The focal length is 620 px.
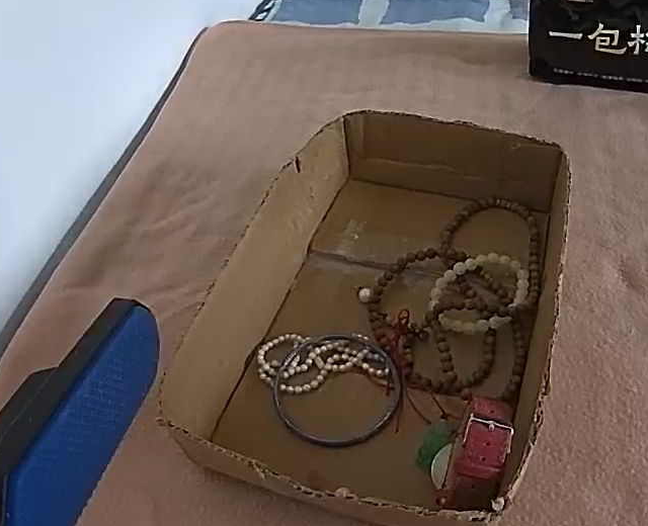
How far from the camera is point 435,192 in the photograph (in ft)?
1.473

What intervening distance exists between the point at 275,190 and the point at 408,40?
30.5 cm

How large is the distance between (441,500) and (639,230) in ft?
0.804

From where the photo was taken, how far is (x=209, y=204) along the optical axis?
18.92 inches

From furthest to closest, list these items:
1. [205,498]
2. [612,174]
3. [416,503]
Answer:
1. [612,174]
2. [205,498]
3. [416,503]

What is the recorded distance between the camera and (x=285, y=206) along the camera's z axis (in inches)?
15.80

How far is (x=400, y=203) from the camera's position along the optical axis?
44.7 centimetres

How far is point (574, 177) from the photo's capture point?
17.76 inches

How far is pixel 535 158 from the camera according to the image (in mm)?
396

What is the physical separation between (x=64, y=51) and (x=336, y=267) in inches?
10.74

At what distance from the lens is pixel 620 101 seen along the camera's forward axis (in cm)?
50.8

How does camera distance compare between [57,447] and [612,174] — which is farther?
[612,174]

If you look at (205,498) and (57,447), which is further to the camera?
(205,498)

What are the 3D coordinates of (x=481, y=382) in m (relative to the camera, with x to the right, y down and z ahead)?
(0.087, 0.070, 0.344)

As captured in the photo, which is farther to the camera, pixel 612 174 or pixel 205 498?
pixel 612 174

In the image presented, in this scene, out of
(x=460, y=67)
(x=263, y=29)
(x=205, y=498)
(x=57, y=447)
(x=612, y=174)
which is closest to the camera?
(x=57, y=447)

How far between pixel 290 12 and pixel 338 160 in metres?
0.365

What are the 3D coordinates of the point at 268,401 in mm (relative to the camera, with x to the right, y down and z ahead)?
(-33, 80, 354)

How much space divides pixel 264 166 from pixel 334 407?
9.09 inches

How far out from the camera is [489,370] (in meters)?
0.348

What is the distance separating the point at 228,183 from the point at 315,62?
0.612 feet

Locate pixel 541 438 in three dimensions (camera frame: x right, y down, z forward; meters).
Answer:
(0.114, 0.100, 0.319)

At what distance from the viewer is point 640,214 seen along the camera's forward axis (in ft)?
1.355
